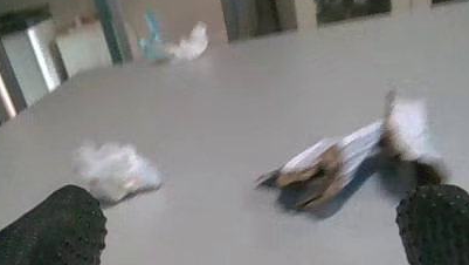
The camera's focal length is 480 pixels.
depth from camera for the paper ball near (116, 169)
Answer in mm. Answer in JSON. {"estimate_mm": 366}
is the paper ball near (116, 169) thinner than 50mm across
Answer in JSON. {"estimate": false}
